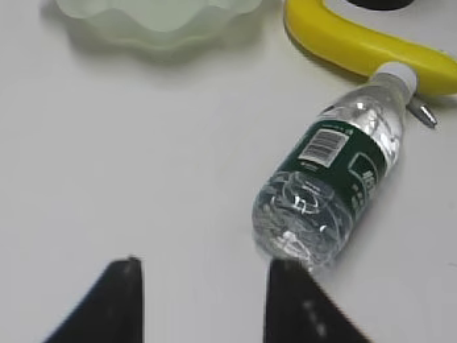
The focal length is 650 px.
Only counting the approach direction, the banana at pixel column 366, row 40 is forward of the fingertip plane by 0.39 metres.
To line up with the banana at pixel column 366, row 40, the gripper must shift right.
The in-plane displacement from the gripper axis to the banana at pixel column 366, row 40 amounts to 0.13 metres to the right and 0.04 metres down.
